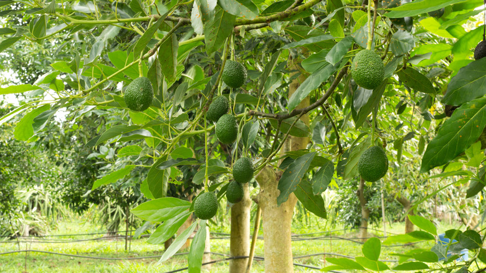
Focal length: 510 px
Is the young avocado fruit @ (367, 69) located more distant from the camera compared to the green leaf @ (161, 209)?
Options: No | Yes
No
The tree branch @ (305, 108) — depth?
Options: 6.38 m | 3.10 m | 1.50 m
1.50 m
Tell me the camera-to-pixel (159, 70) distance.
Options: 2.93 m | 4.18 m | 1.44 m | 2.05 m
1.44 m
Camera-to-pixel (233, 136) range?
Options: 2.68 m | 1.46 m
1.46 m
